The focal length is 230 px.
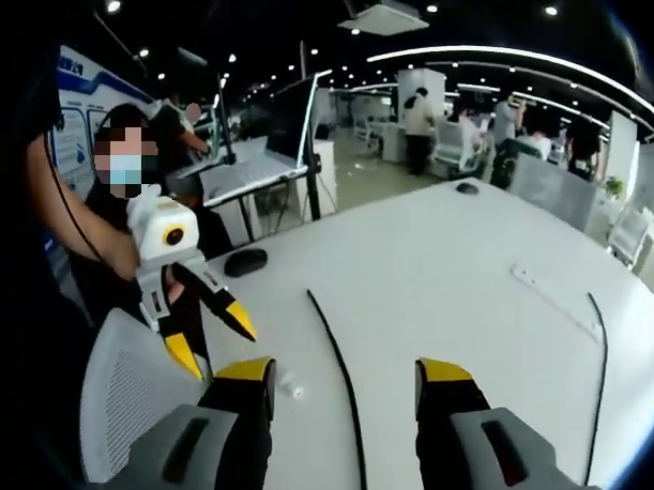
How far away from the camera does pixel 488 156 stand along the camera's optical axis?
270.8 cm

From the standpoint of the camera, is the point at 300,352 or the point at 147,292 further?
the point at 300,352

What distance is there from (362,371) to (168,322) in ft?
0.784

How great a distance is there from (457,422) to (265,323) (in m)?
0.332

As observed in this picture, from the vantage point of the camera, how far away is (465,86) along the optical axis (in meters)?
3.187

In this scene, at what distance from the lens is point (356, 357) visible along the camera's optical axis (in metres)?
0.279

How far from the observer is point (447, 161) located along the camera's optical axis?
228.2 centimetres

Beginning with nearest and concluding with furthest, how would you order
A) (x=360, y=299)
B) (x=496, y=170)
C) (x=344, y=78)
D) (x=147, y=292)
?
(x=147, y=292) → (x=360, y=299) → (x=496, y=170) → (x=344, y=78)

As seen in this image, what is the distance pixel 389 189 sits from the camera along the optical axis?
9.046 feet

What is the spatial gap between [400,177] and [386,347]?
3.294 meters

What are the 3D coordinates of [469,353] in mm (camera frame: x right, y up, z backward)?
(205, -156, -252)

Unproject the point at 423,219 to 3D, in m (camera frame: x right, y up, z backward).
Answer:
(0.267, 0.071, -0.587)

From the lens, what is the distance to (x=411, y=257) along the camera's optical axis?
45.4 centimetres

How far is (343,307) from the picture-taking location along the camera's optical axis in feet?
1.176

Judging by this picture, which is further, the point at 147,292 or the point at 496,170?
the point at 496,170

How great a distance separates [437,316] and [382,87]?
217.01 inches

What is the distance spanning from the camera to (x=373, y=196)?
8.557 ft
